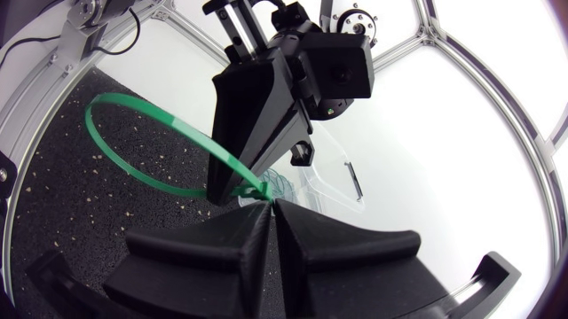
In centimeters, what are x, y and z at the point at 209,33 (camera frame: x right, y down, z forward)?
(-21.7, -38.6, 56.3)

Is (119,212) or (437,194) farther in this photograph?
(437,194)

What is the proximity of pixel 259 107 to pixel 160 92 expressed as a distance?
34.2cm

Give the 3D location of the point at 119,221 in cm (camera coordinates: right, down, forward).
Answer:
(-19.3, 8.8, 18.2)

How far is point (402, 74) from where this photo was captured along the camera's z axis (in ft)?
2.105

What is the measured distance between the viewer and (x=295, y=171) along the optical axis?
66.8 centimetres

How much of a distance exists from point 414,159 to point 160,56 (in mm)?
752

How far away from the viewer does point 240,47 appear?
117 millimetres

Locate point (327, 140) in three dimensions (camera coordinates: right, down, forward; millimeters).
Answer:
(129, -23, 496)

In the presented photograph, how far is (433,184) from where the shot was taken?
439mm

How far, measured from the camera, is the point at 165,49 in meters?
0.413

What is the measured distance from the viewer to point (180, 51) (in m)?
0.463

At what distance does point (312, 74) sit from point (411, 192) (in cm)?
52.7

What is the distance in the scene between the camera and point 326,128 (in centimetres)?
77.9

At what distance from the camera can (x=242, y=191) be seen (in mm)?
99

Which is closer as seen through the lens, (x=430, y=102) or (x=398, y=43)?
(x=430, y=102)

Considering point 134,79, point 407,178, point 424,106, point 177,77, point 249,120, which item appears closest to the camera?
point 249,120

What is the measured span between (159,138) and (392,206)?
0.600m

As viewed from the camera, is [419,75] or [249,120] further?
[419,75]

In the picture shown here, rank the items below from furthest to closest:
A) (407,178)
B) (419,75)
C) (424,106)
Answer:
1. (419,75)
2. (424,106)
3. (407,178)

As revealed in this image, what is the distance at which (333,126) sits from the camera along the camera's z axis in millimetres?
763

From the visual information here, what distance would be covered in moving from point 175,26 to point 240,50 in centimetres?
55.9

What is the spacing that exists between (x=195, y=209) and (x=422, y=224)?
0.555 metres
